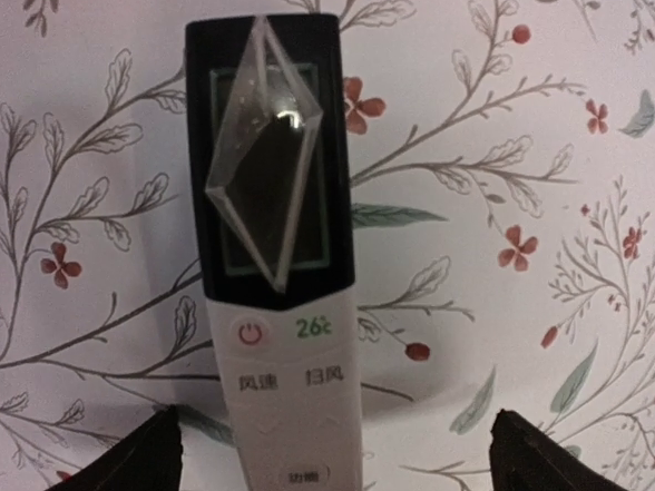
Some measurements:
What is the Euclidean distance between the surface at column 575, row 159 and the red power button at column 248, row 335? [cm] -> 10.7 cm
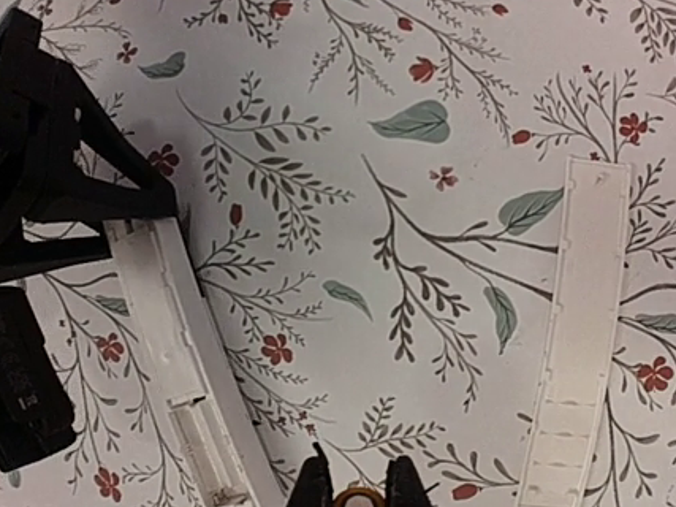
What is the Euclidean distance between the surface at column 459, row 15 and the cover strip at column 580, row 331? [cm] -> 14.8 cm
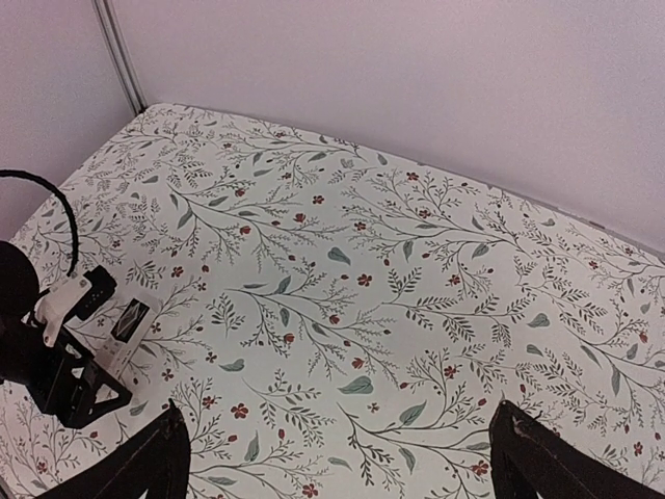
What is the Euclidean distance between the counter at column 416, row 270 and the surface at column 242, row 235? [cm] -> 22.4 cm
